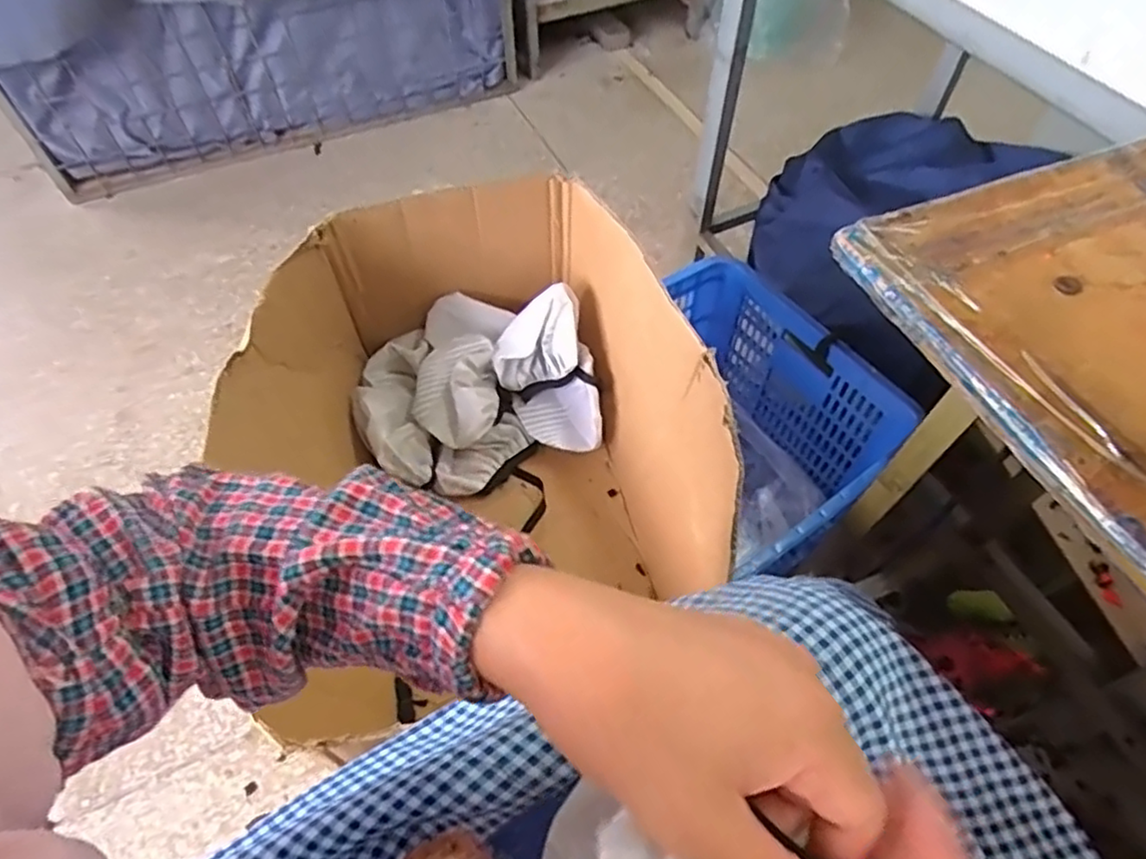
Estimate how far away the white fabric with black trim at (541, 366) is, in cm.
80.2
